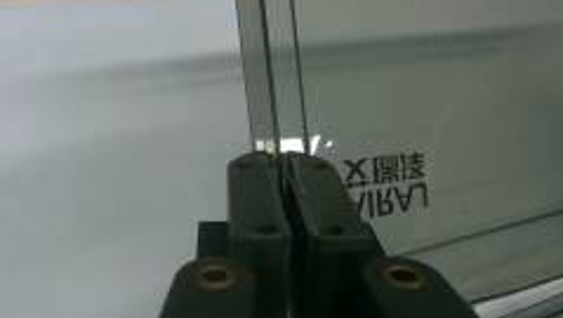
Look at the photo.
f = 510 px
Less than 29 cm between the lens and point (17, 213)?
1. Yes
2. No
1
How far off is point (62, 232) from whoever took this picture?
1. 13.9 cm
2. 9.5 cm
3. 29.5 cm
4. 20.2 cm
1
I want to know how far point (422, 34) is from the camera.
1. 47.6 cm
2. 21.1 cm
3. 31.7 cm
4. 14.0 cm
2
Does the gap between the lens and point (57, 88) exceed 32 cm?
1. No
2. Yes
1
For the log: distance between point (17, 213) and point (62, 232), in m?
0.013 m
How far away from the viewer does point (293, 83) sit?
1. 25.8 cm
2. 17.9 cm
2
